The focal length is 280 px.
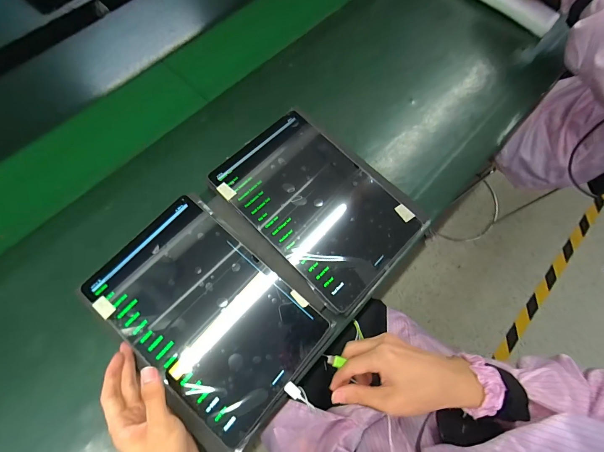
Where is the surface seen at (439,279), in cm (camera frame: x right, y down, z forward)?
(54.8, 21.3, 112.8)

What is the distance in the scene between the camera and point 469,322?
3.601ft

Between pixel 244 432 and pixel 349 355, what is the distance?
137mm

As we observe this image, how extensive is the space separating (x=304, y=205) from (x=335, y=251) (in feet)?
0.240

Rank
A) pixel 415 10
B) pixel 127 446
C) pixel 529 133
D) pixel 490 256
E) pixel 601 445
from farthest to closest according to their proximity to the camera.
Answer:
pixel 490 256 → pixel 529 133 → pixel 415 10 → pixel 127 446 → pixel 601 445

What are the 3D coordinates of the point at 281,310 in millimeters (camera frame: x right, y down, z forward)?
(-25, 102, 339)

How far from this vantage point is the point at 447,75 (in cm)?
50.4

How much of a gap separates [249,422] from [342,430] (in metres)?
0.185

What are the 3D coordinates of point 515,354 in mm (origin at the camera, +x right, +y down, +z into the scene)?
(788, 474, 1047)

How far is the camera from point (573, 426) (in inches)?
8.75

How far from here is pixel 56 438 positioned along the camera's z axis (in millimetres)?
318

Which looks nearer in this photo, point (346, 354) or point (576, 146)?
point (346, 354)

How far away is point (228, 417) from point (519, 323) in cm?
120.5

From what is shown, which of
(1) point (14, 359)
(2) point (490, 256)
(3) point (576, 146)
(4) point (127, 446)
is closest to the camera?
(4) point (127, 446)

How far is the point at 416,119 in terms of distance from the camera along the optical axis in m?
0.467

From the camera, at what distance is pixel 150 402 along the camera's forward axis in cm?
27.1

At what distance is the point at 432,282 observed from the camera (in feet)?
3.699

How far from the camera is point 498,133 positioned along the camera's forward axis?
0.455 m

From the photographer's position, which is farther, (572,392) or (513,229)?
(513,229)

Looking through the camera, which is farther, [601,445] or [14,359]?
[14,359]

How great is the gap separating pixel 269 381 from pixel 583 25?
68.6cm

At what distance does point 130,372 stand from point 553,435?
398 mm

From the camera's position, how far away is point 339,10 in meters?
0.528
